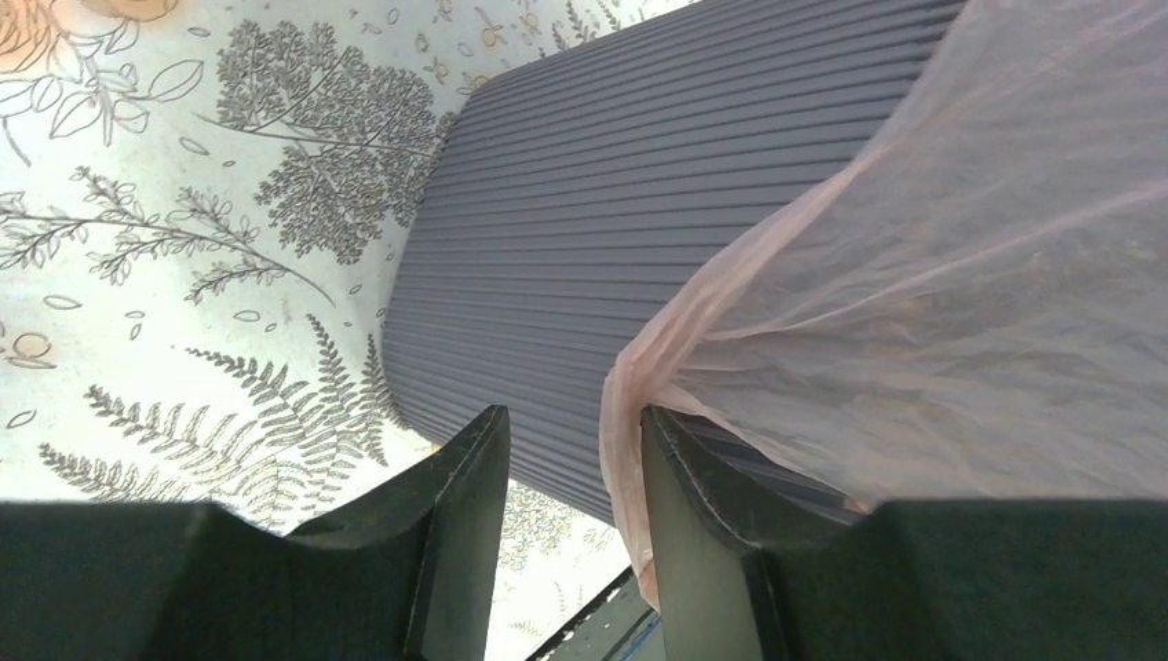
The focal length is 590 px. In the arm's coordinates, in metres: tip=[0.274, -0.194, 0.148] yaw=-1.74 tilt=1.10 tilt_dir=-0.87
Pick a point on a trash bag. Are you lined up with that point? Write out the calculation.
Trash bag: pixel (913, 338)
Going straight down, the gripper lands at: (578, 411)
Offset right in the image ≈ 0.013 m
Offset up in the image ≈ 0.024 m
Image right, in the arm's axes = (cos(yaw), sin(yaw)) = (cos(-1.74), sin(-1.74)) = (-0.168, -0.986)
Image up, in the arm's axes = (-sin(yaw), cos(yaw)) = (0.986, -0.168)
Move = offset right · image right + offset up · image up = 0.013 · (-0.168, -0.986) + 0.024 · (0.986, -0.168) = (0.021, -0.017) m
Goal = tip + move = (0.274, -0.194) + (0.021, -0.017) = (0.295, -0.211) m
Length of the move = √(0.021² + (-0.017)²) = 0.027 m
Lined up (within 0.02 m)? 0.027 ≥ 0.02, so no
